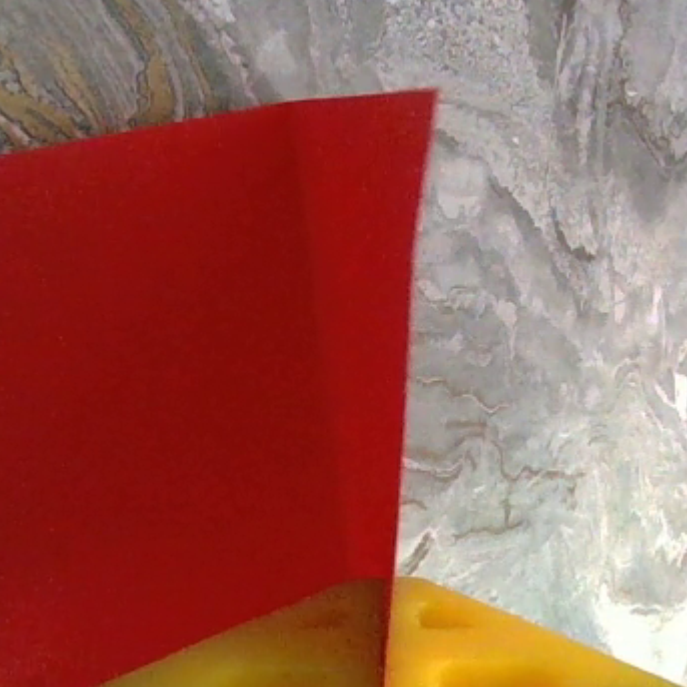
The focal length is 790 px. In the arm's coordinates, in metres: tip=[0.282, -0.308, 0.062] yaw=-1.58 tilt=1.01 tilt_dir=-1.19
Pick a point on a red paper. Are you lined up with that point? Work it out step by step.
Red paper: at (63, 405)
Going straight down, the gripper lands at: (139, 541)
Offset right in the picture ~ -0.011 m
Offset up in the picture ~ 0.023 m
Picture right, in the arm's axes = (cos(yaw), sin(yaw)) = (cos(-1.58), sin(-1.58)) = (-0.009, -1.000)
Picture up, in the arm's axes = (-sin(yaw), cos(yaw)) = (1.000, -0.009)
Move = offset right * picture right + offset up * picture up = -0.011 * (-0.009, -1.000) + 0.023 * (1.000, -0.009) = (0.023, 0.011) m
New position = tip + move = (0.282, -0.308) + (0.023, 0.011) = (0.305, -0.297) m
Distance to move = sqrt(0.023**2 + 0.011**2) = 0.025 m
Lined up (within 0.02 m)? 0.025 >= 0.02, so no
